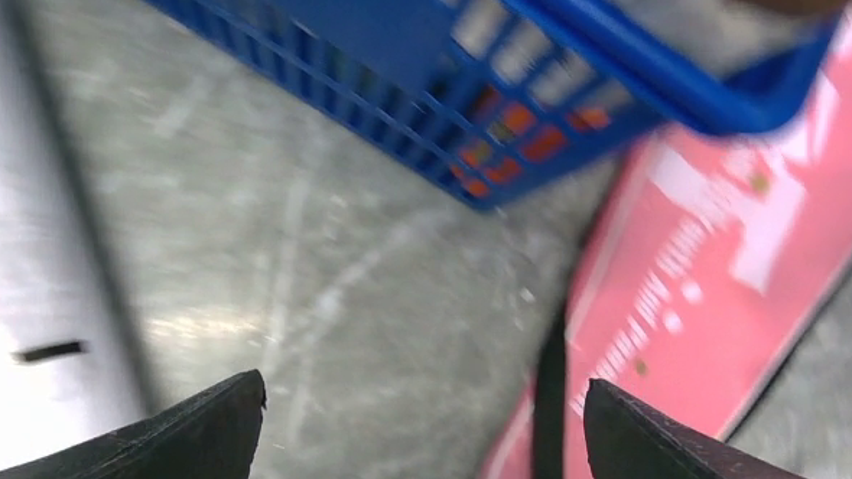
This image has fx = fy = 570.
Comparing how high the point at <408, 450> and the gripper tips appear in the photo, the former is lower.
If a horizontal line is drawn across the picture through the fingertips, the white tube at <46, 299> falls above it.
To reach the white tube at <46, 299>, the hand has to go left.
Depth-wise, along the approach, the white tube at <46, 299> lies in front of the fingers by 7.5 cm.
